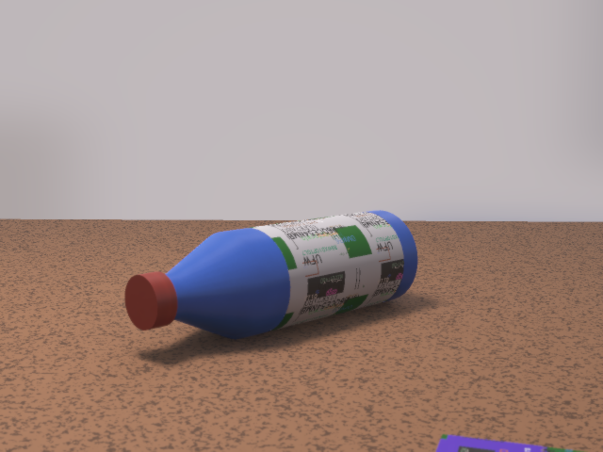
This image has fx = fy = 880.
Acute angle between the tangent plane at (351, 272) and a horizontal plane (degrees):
86
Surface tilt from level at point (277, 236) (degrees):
28
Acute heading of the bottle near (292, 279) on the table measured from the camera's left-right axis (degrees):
45
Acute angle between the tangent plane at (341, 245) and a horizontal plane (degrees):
53
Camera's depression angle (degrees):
9
